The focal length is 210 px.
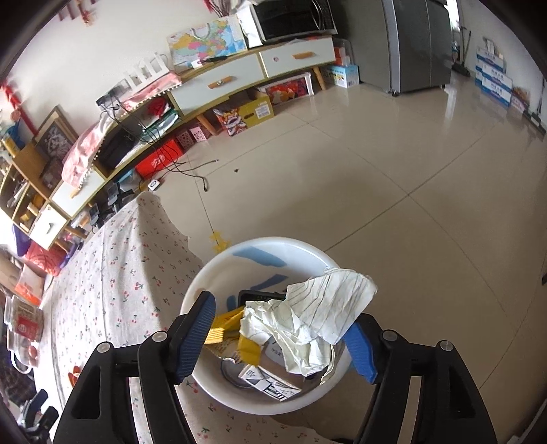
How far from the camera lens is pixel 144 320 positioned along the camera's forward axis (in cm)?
21.4

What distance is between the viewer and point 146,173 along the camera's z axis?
1002 mm

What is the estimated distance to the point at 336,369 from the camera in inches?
5.96

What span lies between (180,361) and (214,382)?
145 mm

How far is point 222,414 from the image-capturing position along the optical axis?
0.167m

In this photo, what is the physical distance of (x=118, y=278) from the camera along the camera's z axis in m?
0.258

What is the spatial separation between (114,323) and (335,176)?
2.343 feet

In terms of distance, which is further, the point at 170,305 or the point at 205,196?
the point at 205,196

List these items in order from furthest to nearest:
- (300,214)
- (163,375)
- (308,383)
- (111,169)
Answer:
(111,169), (300,214), (308,383), (163,375)

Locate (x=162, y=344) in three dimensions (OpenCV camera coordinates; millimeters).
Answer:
(-44, 41, 66)

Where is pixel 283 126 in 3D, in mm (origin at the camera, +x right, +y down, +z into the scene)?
(40, -554, 921)

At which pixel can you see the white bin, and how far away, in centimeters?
[239, 263], 25.5 centimeters

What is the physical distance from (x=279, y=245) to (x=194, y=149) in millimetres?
1064

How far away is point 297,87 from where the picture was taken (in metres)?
1.015

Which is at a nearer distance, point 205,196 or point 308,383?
point 308,383

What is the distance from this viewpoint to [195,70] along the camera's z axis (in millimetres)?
718

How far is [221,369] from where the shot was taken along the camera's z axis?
0.199 m

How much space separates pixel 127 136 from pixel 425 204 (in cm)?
140.5
